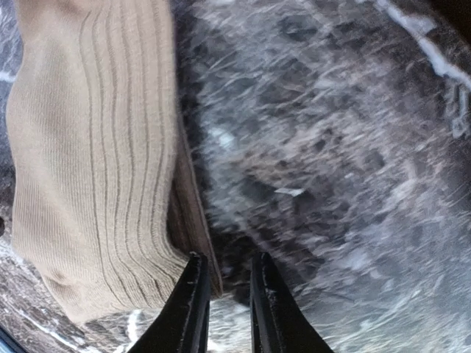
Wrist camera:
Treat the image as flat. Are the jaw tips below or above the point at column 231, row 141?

below

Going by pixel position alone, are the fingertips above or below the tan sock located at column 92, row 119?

below

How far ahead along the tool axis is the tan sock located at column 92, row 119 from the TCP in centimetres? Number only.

2.7

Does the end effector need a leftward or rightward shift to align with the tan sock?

left

